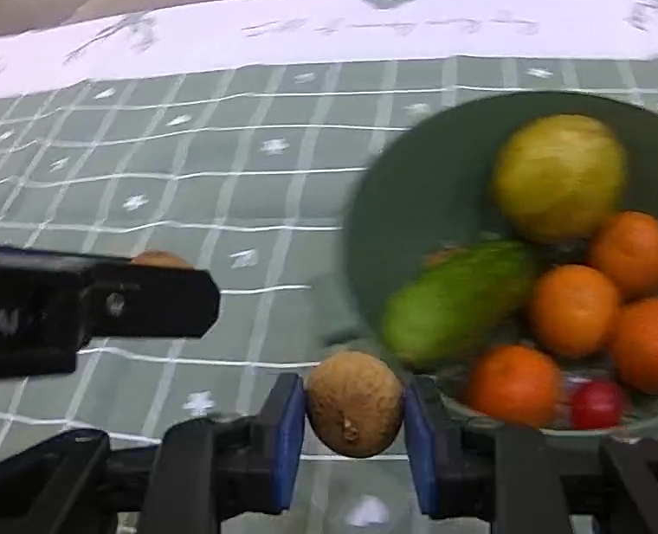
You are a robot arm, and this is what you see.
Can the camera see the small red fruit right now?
Yes
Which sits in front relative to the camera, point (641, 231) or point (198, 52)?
From the camera's viewpoint, the closer of point (641, 231) and point (198, 52) is point (641, 231).
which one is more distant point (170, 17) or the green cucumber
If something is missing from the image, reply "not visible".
Comparing point (170, 17) with the green cucumber, the object at greater depth is point (170, 17).
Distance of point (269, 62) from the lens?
The camera sees point (269, 62) at a depth of 54.4 centimeters.
